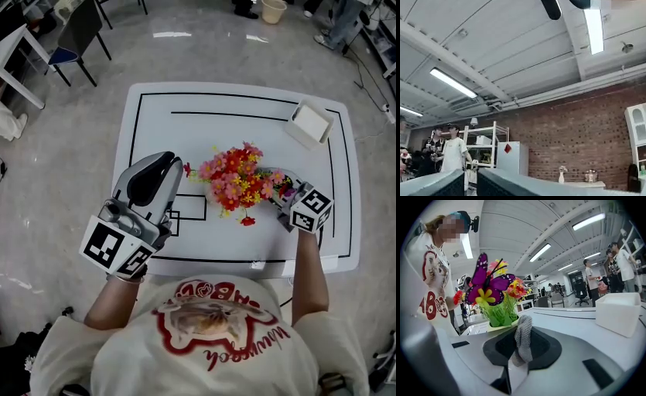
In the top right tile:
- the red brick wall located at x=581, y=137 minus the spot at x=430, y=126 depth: -1.41 metres
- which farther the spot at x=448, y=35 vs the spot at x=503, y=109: The spot at x=503, y=109
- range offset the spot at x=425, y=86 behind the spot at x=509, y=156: 0.44 metres
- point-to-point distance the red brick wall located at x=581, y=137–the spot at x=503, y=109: 2.05 metres
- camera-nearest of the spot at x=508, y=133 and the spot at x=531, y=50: The spot at x=531, y=50
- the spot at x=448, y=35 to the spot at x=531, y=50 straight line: 1.51 metres
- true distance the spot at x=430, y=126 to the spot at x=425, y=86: 2.13 metres
